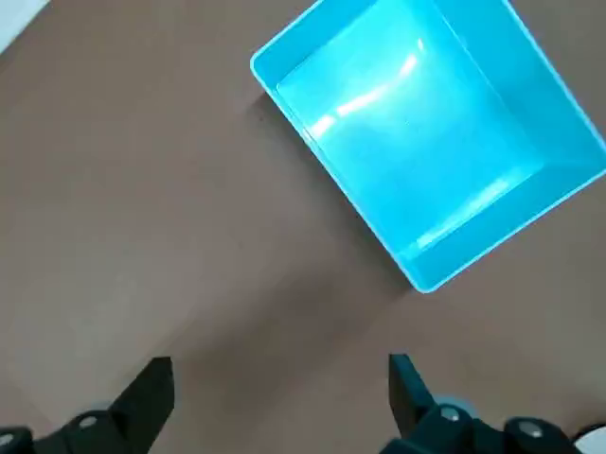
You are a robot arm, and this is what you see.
The front-to-back separation from the blue box at 426,133 back to pixel 242,426 is 8.5 cm.
The front-to-back separation from pixel 473,25 back to pixel 43,43 is 8.4 cm.
Pixel 311,90 sits 48.3 cm from the camera.
The picture puts pixel 103,280 at a depth of 54.7 cm.
The camera depth at pixel 470,302 is 50.7 cm.
